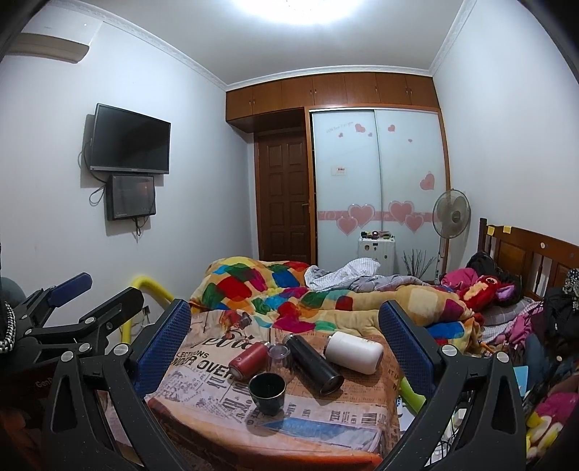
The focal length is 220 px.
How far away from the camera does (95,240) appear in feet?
3.340

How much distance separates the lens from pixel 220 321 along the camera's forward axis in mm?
863

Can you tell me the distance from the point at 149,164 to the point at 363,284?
1578mm

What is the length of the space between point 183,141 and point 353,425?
7.243 ft

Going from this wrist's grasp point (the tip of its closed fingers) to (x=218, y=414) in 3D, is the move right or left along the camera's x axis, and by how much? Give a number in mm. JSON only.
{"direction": "left", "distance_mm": 137}

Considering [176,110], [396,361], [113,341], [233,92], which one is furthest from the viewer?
[233,92]

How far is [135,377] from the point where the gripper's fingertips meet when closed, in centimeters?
9.2

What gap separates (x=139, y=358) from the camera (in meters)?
0.072

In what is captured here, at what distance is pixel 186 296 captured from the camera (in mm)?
1877

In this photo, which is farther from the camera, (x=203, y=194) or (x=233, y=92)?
(x=233, y=92)

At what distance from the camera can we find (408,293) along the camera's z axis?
2.522 ft

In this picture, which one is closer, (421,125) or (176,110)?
(176,110)

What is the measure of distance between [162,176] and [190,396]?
1650 millimetres

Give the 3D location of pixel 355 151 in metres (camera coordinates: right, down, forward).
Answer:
(0.770, -0.925, 2.126)

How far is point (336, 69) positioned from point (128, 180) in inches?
91.95

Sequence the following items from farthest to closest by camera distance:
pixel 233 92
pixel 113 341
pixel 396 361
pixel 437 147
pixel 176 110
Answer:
pixel 233 92
pixel 437 147
pixel 176 110
pixel 113 341
pixel 396 361

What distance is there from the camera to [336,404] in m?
0.374

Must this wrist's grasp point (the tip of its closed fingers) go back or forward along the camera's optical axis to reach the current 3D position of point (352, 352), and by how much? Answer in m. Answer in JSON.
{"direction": "forward", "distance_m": 0.327}

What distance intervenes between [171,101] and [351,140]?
181.8 cm

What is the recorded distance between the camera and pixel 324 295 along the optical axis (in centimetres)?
103.4

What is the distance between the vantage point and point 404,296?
0.767 m

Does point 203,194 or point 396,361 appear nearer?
point 396,361

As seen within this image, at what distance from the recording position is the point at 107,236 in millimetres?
1110

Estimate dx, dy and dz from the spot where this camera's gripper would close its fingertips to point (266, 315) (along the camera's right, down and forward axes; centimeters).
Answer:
(-7.2, 31.3, 86.2)

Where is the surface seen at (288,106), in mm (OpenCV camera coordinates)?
(71, -1503, 2207)

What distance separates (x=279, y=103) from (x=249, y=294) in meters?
2.167

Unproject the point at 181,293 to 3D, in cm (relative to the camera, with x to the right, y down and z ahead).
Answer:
(-89.3, 47.3, 180.6)
